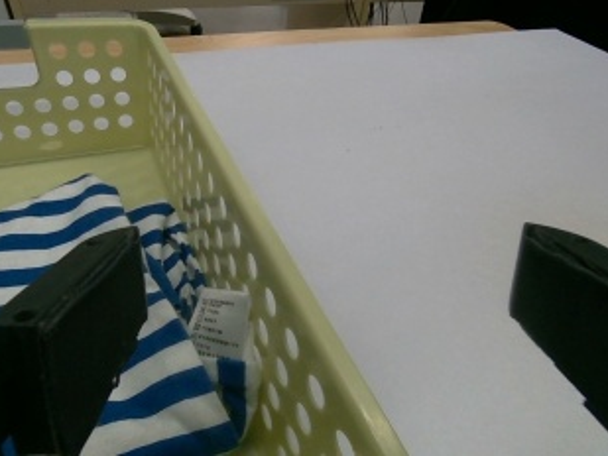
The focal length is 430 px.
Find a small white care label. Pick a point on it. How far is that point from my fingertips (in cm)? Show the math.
Where the fingertips would meet: pixel (318, 248), depth ≈ 11.4 cm
Small white care label: pixel (219, 323), depth ≈ 15.0 cm
Forward = object depth - fingertip depth = 15.0 - 11.4 = 3.6 cm
Right of the fingertips ≈ -3.2 cm
Down from the fingertips ≈ 2.9 cm
Total distance = sqrt(forward^2 + right^2 + down^2) = sqrt(3.6^2 + (-3.2)^2 + 2.9^2) = 5.6 cm
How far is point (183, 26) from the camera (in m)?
1.908
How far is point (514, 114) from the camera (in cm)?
39.4
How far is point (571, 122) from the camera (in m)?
0.395
